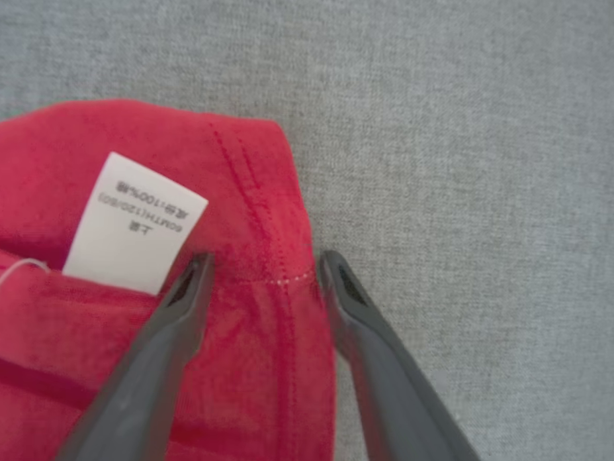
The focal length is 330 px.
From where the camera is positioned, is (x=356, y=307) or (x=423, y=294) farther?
(x=423, y=294)

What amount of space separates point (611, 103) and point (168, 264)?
167mm

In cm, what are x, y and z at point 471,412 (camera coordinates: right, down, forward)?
(5.9, 6.6, 11.6)

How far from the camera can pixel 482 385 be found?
0.383ft

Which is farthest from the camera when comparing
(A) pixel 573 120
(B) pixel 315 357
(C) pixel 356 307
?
(A) pixel 573 120

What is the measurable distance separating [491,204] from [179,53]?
110 mm

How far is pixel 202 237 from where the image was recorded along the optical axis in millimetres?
95

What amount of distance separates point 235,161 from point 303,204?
0.024m

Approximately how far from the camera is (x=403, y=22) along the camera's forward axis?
0.359 feet

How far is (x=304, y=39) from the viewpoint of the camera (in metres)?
0.102

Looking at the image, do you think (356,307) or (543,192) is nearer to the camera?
(356,307)

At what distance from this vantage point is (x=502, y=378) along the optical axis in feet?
0.388

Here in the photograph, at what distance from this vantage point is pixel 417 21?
0.362 feet

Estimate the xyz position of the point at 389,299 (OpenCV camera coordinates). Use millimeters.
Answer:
(27, 23, 108)

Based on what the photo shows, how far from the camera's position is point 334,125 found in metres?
0.104

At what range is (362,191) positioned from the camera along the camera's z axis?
0.347ft

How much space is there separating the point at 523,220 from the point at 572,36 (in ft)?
0.228

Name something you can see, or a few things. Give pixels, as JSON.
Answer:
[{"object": "white care label", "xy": [134, 225]}]
